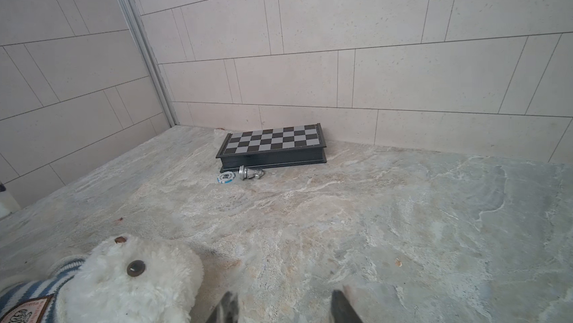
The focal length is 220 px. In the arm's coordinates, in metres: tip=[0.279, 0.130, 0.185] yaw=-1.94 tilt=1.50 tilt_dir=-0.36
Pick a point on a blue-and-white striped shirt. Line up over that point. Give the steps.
Blue-and-white striped shirt: pixel (22, 309)
Going straight down, the gripper lands: below the picture
Offset right in the picture ≈ -0.253 m
Offset up in the picture ≈ 0.067 m
Picture right, in the arm's axes = (cos(yaw), sin(yaw)) = (cos(-1.94), sin(-1.94)) = (-0.361, -0.933)
Picture up, in the arm's axes = (-sin(yaw), cos(yaw)) = (0.933, -0.361)
Move = offset right * picture right + offset up * picture up = -0.253 * (-0.361, -0.933) + 0.067 * (0.933, -0.361) = (0.154, 0.212) m
New position = tip + move = (0.279, 0.130) + (0.154, 0.212) = (0.433, 0.342) m
Length of the move = sqrt(0.154^2 + 0.212^2) = 0.262 m
Lined up to begin with (within 0.02 m)? 0.262 >= 0.02, so no
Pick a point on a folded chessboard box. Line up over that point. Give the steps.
Folded chessboard box: pixel (271, 148)
Going straight down, the gripper lands: below the picture
Offset right in the picture ≈ -0.030 m
Offset up in the picture ≈ 0.413 m
Picture right, in the arm's axes = (cos(yaw), sin(yaw)) = (cos(-1.94), sin(-1.94)) = (-0.361, -0.933)
Picture up, in the arm's axes = (-sin(yaw), cos(yaw)) = (0.933, -0.361)
Move = offset right * picture right + offset up * picture up = -0.030 * (-0.361, -0.933) + 0.413 * (0.933, -0.361) = (0.396, -0.121) m
New position = tip + move = (0.279, 0.130) + (0.396, -0.121) = (0.675, 0.009) m
Length of the move = sqrt(0.396^2 + (-0.121)^2) = 0.414 m
Lined up to begin with (within 0.02 m)? 0.414 >= 0.02, so no
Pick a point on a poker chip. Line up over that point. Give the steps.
Poker chip: pixel (226, 177)
Going straight down, the gripper lands: below the picture
Offset right in the picture ≈ -0.138 m
Offset up in the picture ≈ 0.380 m
Picture right, in the arm's axes = (cos(yaw), sin(yaw)) = (cos(-1.94), sin(-1.94)) = (-0.361, -0.933)
Picture up, in the arm's axes = (-sin(yaw), cos(yaw)) = (0.933, -0.361)
Move = offset right * picture right + offset up * picture up = -0.138 * (-0.361, -0.933) + 0.380 * (0.933, -0.361) = (0.404, -0.008) m
New position = tip + move = (0.279, 0.130) + (0.404, -0.008) = (0.683, 0.122) m
Length of the move = sqrt(0.404^2 + (-0.008)^2) = 0.404 m
Lined up to begin with (within 0.02 m)? 0.404 >= 0.02, so no
